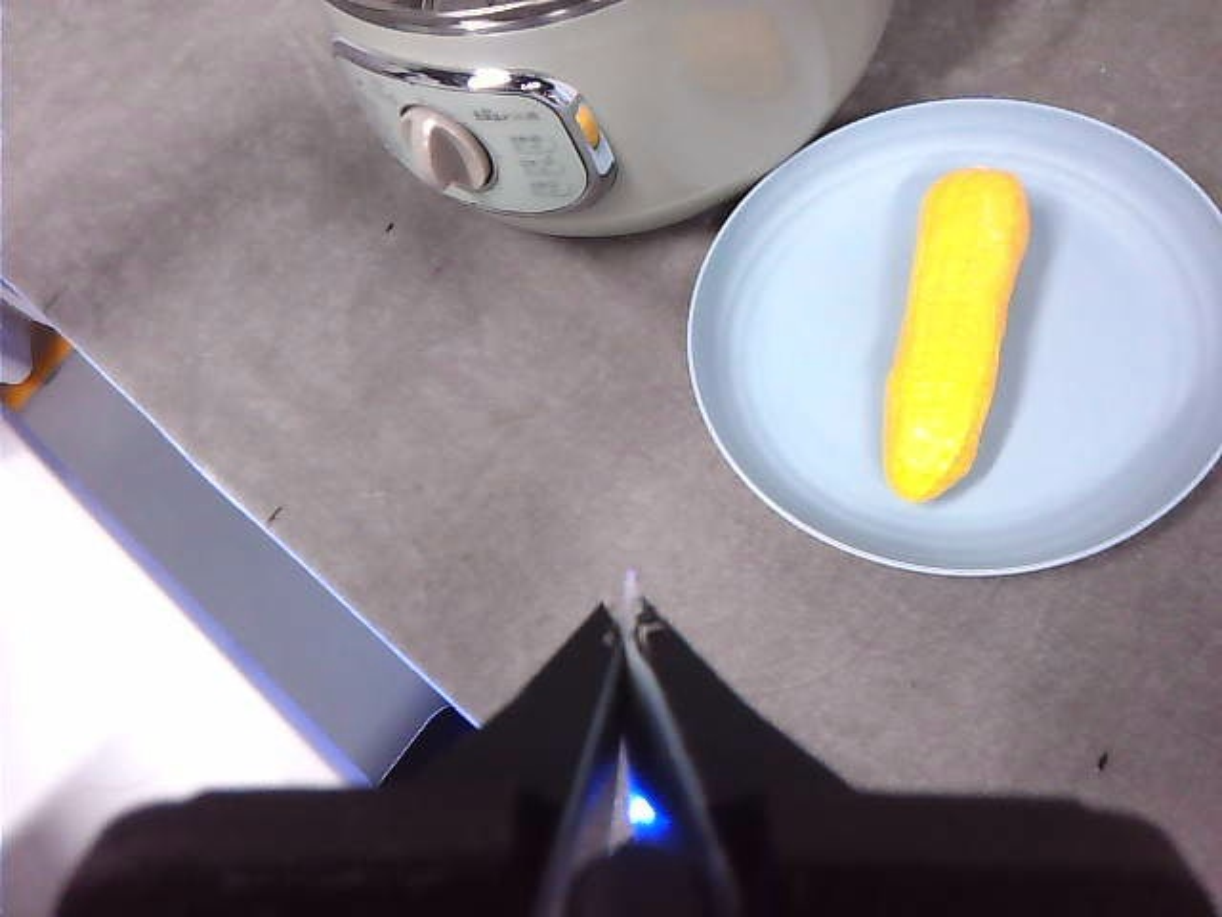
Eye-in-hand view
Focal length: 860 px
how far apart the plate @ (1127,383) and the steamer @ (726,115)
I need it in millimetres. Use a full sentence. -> The distance of the plate @ (1127,383) from the steamer @ (726,115) is about 180 millimetres.
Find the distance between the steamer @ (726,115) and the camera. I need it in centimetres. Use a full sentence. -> The z-distance from the camera to the steamer @ (726,115) is 33.1 centimetres.
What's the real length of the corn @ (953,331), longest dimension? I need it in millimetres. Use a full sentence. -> The estimate for the length of the corn @ (953,331) is 129 millimetres.
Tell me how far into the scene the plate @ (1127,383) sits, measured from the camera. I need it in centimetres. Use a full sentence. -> Seen from the camera, the plate @ (1127,383) lies at a depth of 31.9 centimetres.
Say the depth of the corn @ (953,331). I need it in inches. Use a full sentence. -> Seen from the camera, the corn @ (953,331) lies at a depth of 12.3 inches.
